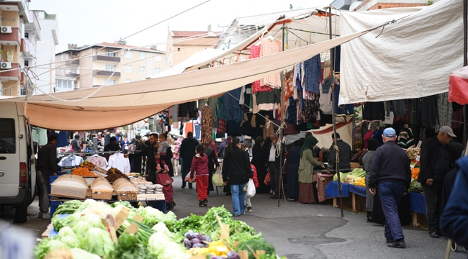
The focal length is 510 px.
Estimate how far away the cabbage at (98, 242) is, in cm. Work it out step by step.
Opposite edges: (84, 236), (114, 248)
Real size ≈ 30.1 cm
Apparent size = √((114 − 84)² + (248 − 236)²) = 32 px
Depth = focal length × real size / apparent size = 510 × 30.1 / 32 = 479.7 cm
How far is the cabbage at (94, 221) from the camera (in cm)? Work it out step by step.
Opposite edges: (82, 215), (105, 228)
Real size ≈ 29.4 cm
Apparent size = √((105 − 82)² + (228 − 215)²) = 26 px
Depth = focal length × real size / apparent size = 510 × 29.4 / 26 = 576.7 cm
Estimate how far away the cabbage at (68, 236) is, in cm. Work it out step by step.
Opposite edges: (63, 226), (79, 246)
Real size ≈ 24.8 cm
Apparent size = √((79 − 63)² + (246 − 226)²) = 26 px
Depth = focal length × real size / apparent size = 510 × 24.8 / 26 = 486.5 cm
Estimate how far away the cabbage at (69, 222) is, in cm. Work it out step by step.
Opposite edges: (53, 224), (80, 214)
Real size ≈ 35.8 cm
Apparent size = √((80 − 53)² + (224 − 214)²) = 29 px
Depth = focal length × real size / apparent size = 510 × 35.8 / 29 = 629.6 cm
